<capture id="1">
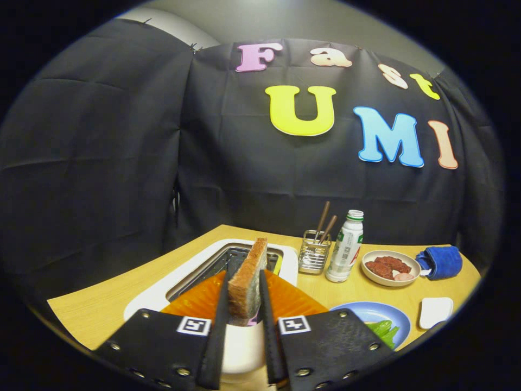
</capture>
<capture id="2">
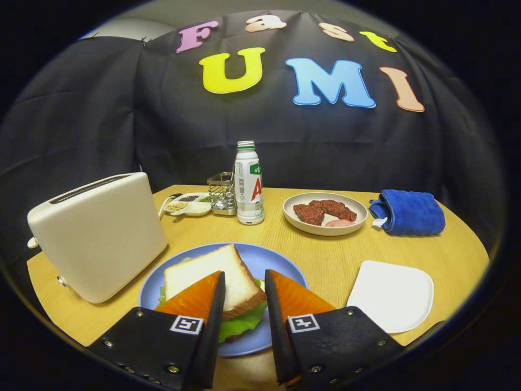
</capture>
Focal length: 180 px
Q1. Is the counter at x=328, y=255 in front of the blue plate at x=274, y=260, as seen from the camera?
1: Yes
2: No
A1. 2

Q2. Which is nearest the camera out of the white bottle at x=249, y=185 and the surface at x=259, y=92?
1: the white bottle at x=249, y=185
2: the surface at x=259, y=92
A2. 1

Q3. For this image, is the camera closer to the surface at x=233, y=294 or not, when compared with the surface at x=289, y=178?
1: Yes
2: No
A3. 1

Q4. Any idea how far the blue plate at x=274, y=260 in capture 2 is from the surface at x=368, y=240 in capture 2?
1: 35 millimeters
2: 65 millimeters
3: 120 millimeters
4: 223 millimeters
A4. 4

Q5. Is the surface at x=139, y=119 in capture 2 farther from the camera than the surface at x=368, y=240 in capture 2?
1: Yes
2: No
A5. 1

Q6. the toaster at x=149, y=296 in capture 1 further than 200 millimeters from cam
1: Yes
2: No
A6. 2

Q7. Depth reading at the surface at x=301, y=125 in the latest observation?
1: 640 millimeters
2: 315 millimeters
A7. 1

